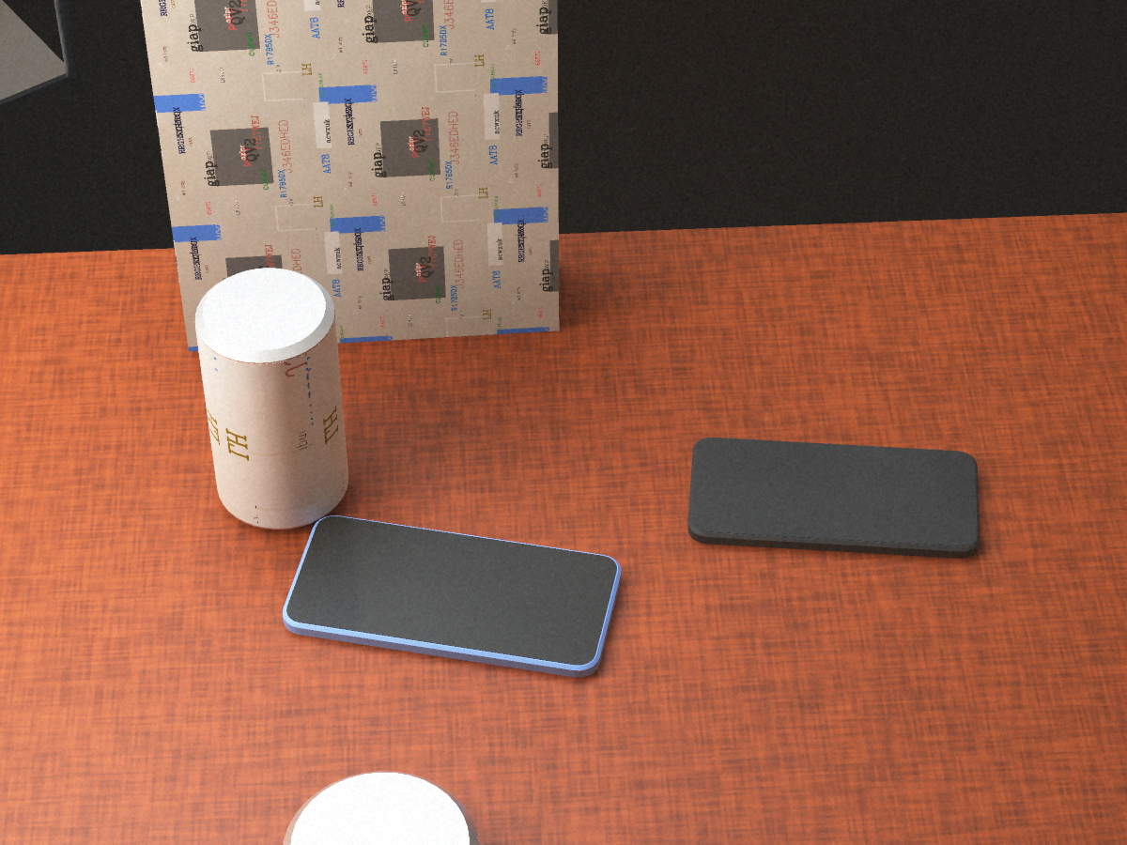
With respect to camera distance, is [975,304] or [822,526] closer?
[822,526]

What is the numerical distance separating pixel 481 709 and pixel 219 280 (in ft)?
0.938

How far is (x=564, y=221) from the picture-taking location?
2.585 metres

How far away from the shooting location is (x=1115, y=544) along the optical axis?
1.331 metres

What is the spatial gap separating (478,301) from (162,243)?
3.921ft

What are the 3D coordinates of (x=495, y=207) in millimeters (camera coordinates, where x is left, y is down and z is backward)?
(35, -110, -1376)

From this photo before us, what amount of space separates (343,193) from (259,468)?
0.154 meters

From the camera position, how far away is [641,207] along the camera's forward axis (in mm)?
2598

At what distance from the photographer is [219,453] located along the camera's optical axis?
1316 mm

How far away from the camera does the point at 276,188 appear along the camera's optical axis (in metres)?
1.356

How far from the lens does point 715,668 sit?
1275 millimetres

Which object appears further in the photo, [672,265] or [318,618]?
[672,265]

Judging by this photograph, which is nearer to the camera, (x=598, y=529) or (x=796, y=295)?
(x=598, y=529)

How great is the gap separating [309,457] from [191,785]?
0.572 feet

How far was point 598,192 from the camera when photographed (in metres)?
2.615

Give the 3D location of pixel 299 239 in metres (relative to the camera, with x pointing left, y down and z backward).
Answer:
(0.136, -0.094, -1.381)

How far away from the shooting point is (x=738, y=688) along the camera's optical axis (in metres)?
1.266
